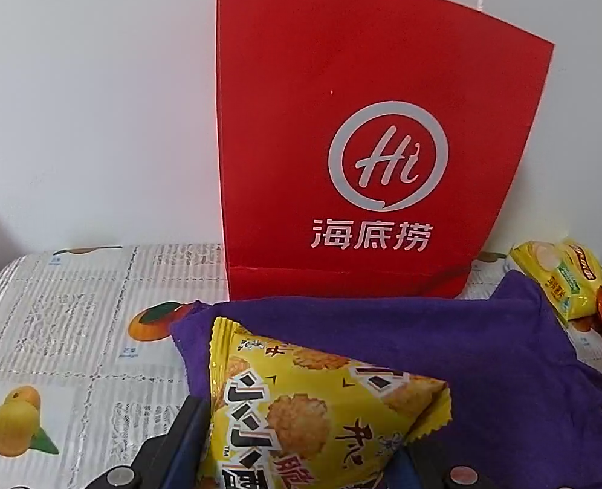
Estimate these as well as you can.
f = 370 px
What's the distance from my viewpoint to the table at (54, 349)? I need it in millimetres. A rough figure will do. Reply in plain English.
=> Maybe 267mm.
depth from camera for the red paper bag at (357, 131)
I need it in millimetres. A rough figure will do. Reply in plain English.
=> 228mm from the camera.
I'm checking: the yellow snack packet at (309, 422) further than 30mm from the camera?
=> Yes.
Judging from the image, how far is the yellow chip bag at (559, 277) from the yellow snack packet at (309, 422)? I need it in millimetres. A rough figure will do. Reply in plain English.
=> Around 385mm, point to point.
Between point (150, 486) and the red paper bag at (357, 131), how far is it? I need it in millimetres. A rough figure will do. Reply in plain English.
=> Around 218mm.
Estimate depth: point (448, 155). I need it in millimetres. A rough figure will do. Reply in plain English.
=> Around 242mm.
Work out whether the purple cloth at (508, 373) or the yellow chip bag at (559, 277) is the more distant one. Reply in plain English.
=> The yellow chip bag, it's more distant.
